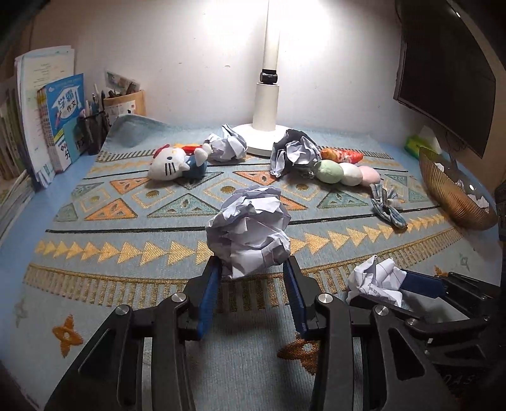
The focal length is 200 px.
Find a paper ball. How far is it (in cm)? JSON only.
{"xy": [250, 230], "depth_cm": 10.9}
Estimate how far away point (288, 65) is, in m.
0.343
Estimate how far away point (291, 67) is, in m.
0.346
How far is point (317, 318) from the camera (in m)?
0.068
